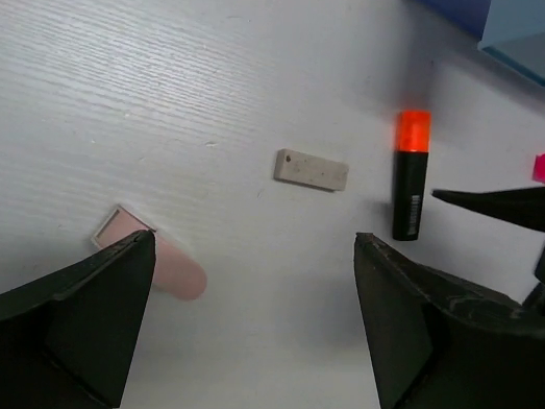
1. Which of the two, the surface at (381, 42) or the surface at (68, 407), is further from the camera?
the surface at (381, 42)
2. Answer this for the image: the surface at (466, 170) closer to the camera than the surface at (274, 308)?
no
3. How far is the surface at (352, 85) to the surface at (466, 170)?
15 centimeters
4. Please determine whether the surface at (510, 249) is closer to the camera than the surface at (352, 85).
no
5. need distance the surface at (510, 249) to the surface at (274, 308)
27 centimeters
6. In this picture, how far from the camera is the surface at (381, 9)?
31 centimeters
